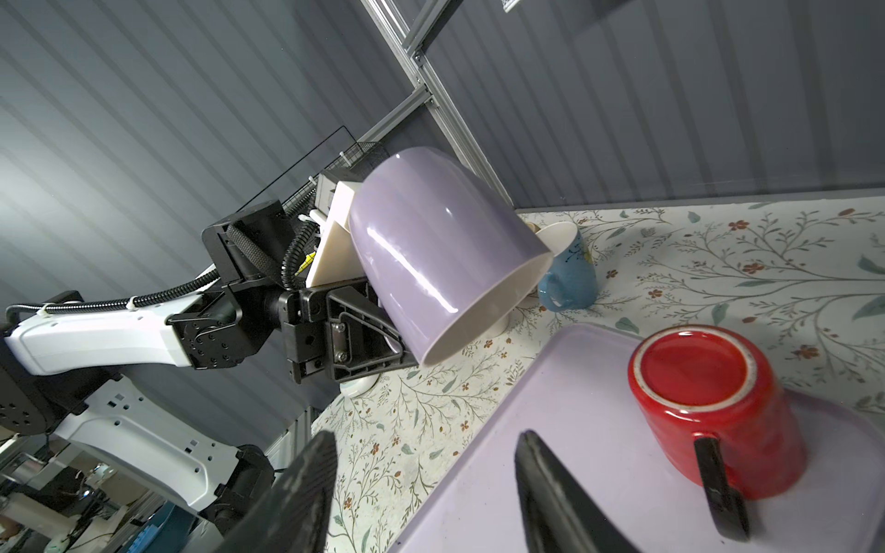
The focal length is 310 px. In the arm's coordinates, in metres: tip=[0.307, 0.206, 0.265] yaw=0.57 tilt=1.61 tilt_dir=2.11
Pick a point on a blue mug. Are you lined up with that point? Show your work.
Blue mug: pixel (569, 282)
Going straight down, the gripper lands: below the picture
Gap right in the picture ≈ 0.106 m
Gap up in the picture ≈ 0.304 m
Picture right, in the arm's axes = (cos(yaw), sin(yaw)) = (cos(0.57), sin(0.57)) = (0.842, 0.540)
Picture up, in the arm's axes = (-sin(yaw), cos(yaw)) = (-0.540, 0.842)
Move = gap right × picture right + gap up × picture up = 0.106 × (0.842, 0.540) + 0.304 × (-0.540, 0.842) = (-0.075, 0.313) m
New position = tip + move = (0.307, 0.206) + (-0.075, 0.313) = (0.232, 0.519) m
Length of the move = √((-0.075)² + 0.313²) = 0.322 m
Lined up (within 0.02 m)? 0.322 ≥ 0.02, so no
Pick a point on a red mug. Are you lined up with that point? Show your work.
Red mug: pixel (713, 407)
Going straight down, the gripper lands: below the picture
Gap right in the picture ≈ 0.113 m
Gap up in the picture ≈ 0.081 m
Picture right, in the arm's axes = (cos(yaw), sin(yaw)) = (cos(0.57), sin(0.57)) = (0.842, 0.540)
Picture up, in the arm's axes = (-sin(yaw), cos(yaw)) = (-0.540, 0.842)
Move = gap right × picture right + gap up × picture up = 0.113 × (0.842, 0.540) + 0.081 × (-0.540, 0.842) = (0.051, 0.129) m
New position = tip + move = (0.307, 0.206) + (0.051, 0.129) = (0.358, 0.335) m
Length of the move = √(0.051² + 0.129²) = 0.139 m
Lined up (within 0.02 m)? 0.139 ≥ 0.02, so no
